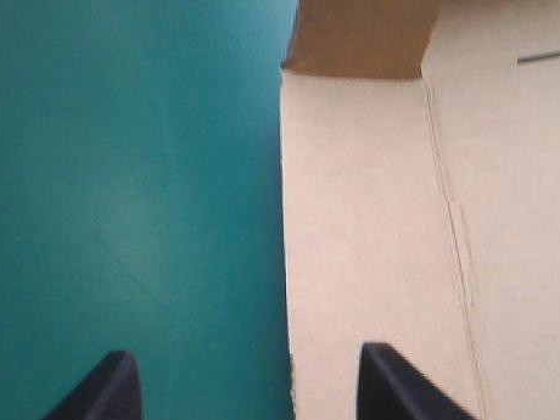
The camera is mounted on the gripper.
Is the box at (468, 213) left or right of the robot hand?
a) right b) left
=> a
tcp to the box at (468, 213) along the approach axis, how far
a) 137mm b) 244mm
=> b
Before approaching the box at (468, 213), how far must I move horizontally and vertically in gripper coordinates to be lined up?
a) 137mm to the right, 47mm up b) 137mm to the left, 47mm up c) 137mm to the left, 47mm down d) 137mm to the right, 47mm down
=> d
